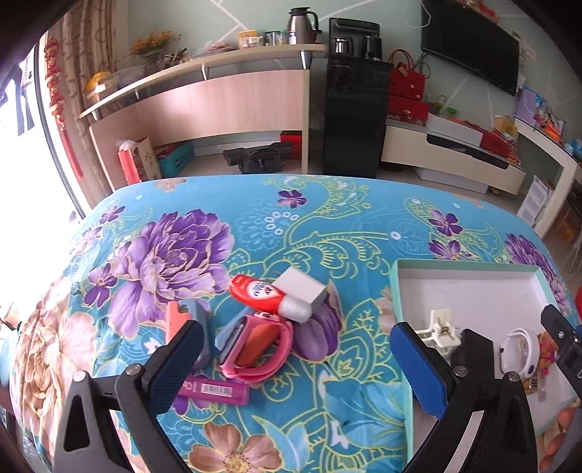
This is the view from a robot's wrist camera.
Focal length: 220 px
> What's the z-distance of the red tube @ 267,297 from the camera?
The red tube @ 267,297 has a depth from the camera of 18.1 centimetres.
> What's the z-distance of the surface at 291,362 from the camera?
The surface at 291,362 has a depth from the camera of 17.9 centimetres.
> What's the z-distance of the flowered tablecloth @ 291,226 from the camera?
The flowered tablecloth @ 291,226 has a depth from the camera of 28.8 centimetres.
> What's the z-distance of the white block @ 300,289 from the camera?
The white block @ 300,289 has a depth from the camera of 20.3 centimetres.
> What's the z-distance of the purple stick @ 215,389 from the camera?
The purple stick @ 215,389 has a depth from the camera of 14.9 centimetres.
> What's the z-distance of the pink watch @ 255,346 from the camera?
The pink watch @ 255,346 has a depth from the camera of 17.4 centimetres.
